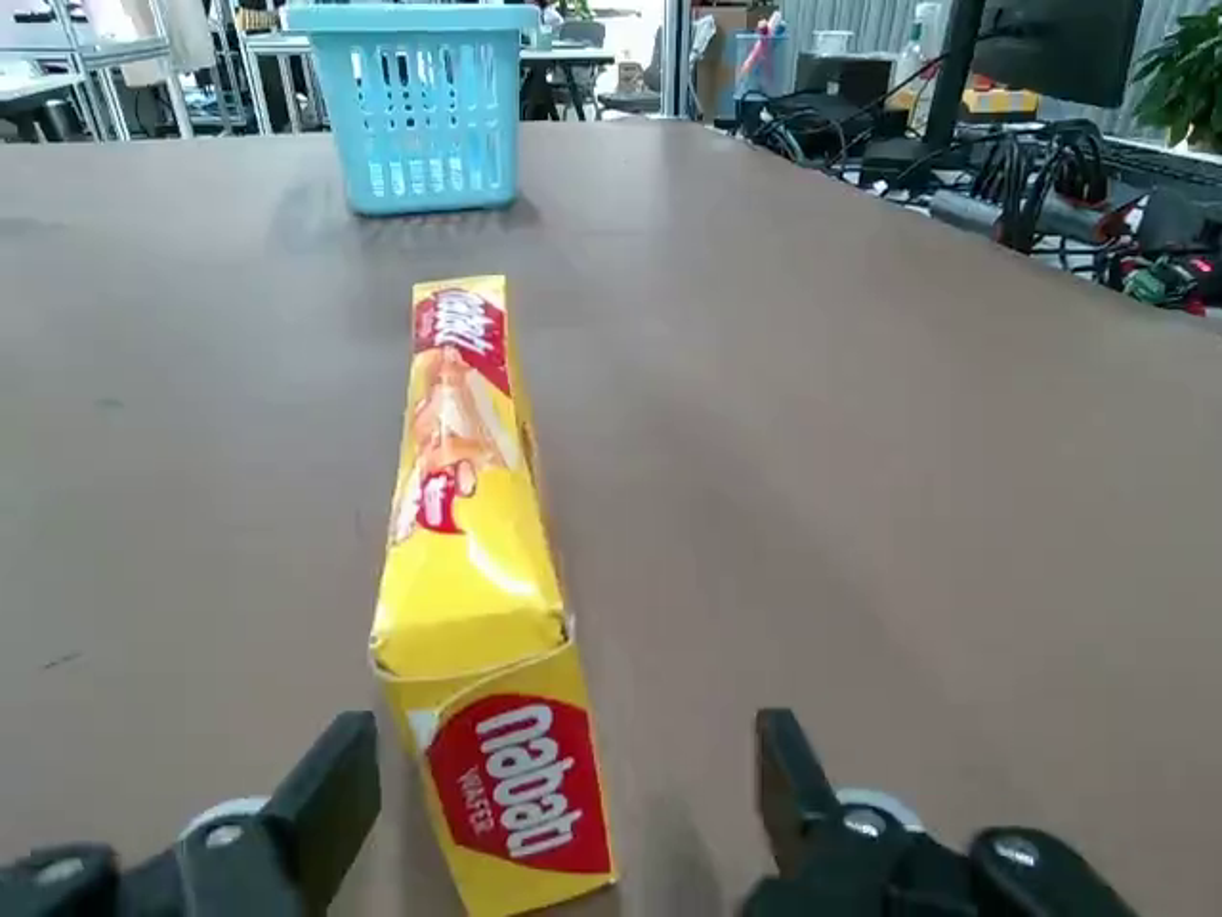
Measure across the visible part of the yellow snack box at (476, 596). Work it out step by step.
Real size ≈ 3.2 cm
Opposite edges: (376, 617), (555, 581)
Apparent size = √((555 − 376)² + (617 − 581)²) = 183 px
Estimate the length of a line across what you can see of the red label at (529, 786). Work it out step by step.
Real size ≈ 3.1 cm
Opposite edges: (442, 800), (597, 776)
Apparent size = √((597 − 442)² + (800 − 776)²) = 157 px
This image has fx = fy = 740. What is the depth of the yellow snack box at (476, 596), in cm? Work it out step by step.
Distance from the camera = focal length × real size / apparent size = 740 × 3.2 / 183 = 12.9 cm
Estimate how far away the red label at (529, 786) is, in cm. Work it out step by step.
Distance from the camera = focal length × real size / apparent size = 740 × 3.1 / 157 = 14.6 cm
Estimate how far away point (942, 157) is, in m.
0.911
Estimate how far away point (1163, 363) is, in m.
0.445
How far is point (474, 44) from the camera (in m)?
0.685
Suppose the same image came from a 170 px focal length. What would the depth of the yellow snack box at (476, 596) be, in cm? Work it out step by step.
Distance from the camera = focal length × real size / apparent size = 170 × 3.2 / 183 = 3.0 cm
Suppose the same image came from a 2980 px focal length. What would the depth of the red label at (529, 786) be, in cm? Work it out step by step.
Distance from the camera = focal length × real size / apparent size = 2980 × 3.1 / 157 = 58.8 cm
